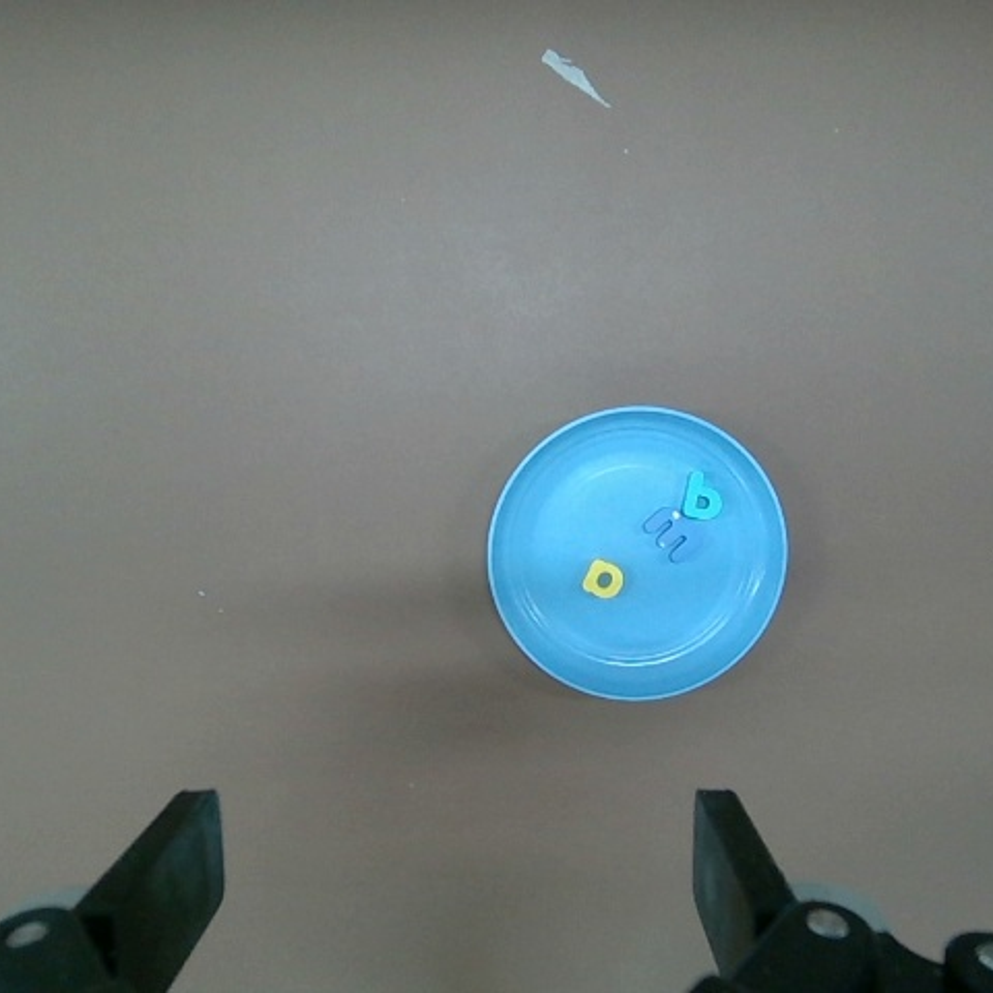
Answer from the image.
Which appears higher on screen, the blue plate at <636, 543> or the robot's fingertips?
the blue plate at <636, 543>
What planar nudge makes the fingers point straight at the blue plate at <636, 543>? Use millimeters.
right by 94; up by 4
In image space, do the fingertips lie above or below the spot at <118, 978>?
above
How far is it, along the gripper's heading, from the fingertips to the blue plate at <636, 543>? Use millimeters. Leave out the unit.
381
